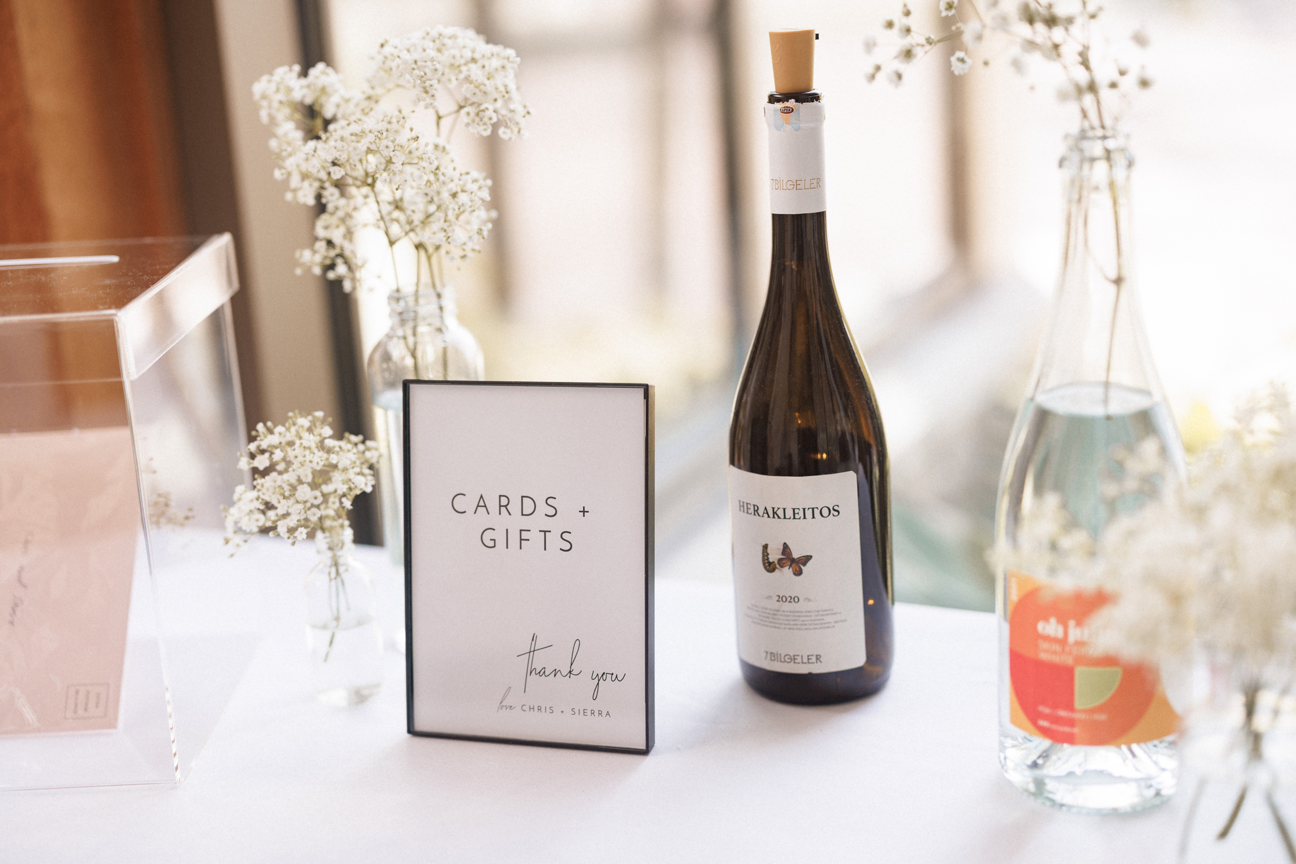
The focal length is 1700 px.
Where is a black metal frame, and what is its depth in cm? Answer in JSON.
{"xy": [648, 569], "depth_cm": 80.5}
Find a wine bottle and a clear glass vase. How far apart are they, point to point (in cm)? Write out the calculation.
Wine bottle: at (806, 444), depth ≈ 83.9 cm
Clear glass vase: at (1073, 461), depth ≈ 77.7 cm
Offset across the image ≈ 11.7 cm
Depth offset = 83.9 - 77.7 = 6.2 cm
Distance = √(offset across the image² + depth offset²) = √(11.7² + 6.2²) = 13.2 cm
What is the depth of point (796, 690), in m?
0.86
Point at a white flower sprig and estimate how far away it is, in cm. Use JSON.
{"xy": [390, 149], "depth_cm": 83.8}
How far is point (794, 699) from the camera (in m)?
0.86
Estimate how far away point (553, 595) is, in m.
0.83
